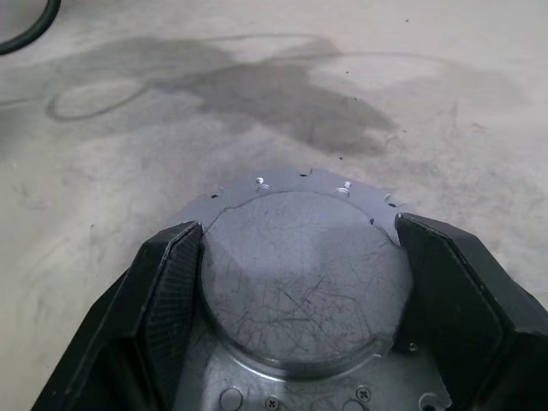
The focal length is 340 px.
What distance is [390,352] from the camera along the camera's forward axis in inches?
3.18

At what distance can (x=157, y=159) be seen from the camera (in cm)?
17.9

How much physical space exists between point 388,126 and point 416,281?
12.0cm

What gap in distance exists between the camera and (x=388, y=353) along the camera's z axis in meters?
0.081

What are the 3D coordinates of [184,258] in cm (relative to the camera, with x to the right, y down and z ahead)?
(-2.2, 1.4, 8.8)

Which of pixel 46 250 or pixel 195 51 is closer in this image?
pixel 46 250

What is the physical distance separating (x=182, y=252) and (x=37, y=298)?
0.076 m

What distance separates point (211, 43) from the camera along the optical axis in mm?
285

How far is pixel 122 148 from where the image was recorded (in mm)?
187

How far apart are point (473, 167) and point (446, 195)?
0.090 ft

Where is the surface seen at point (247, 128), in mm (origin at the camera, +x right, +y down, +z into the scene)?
(-13, -44, 195)

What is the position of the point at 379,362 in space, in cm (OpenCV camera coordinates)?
(2.6, 3.7, 7.9)

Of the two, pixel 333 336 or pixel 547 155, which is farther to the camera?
pixel 547 155

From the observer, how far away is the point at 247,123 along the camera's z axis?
19.9 centimetres

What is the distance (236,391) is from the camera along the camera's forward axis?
7.6 centimetres

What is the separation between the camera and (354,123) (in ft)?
0.631

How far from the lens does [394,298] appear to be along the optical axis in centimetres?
8.8

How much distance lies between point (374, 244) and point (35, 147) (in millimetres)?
195

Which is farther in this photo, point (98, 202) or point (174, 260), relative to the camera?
point (98, 202)

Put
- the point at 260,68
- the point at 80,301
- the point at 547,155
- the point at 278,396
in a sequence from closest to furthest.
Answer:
the point at 278,396
the point at 80,301
the point at 547,155
the point at 260,68

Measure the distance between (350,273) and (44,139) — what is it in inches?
7.69

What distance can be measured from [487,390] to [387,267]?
1.47 inches

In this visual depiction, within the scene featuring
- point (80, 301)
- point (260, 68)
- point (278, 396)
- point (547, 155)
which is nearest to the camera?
point (278, 396)
